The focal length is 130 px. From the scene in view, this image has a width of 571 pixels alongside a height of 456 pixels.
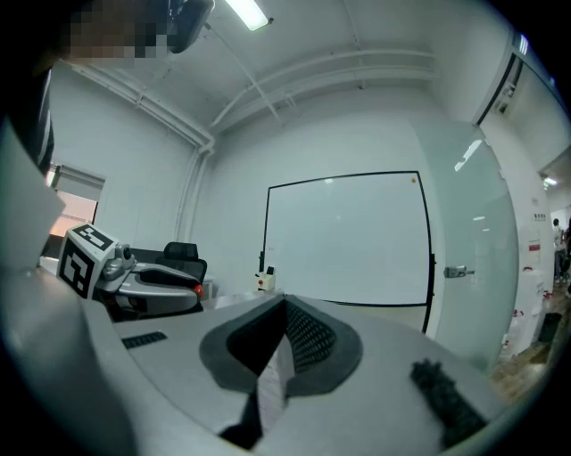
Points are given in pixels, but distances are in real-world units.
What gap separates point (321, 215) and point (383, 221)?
0.415 m

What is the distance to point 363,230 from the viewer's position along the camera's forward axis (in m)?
0.805

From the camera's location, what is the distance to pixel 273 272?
101.3 centimetres

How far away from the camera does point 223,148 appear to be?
2279 mm

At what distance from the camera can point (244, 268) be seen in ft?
5.011

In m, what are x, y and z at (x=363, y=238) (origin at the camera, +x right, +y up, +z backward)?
(0.486, -0.060, -0.797)

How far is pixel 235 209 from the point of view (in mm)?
1760

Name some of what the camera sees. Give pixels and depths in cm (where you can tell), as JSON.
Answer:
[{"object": "bare whiteboard", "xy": [347, 235], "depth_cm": 84.2}, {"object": "paper", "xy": [268, 393]}]

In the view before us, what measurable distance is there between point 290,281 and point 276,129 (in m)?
2.074

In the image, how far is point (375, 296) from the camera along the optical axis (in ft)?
2.322

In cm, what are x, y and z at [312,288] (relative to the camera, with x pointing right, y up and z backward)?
(17.3, -41.0, -87.9)

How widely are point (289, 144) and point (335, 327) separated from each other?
1.921m

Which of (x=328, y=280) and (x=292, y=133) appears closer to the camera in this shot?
(x=328, y=280)

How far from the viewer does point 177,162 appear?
1624mm

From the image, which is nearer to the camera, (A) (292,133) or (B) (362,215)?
(B) (362,215)

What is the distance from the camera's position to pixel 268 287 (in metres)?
0.945

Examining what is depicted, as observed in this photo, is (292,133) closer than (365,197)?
No

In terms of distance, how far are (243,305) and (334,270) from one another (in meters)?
0.854
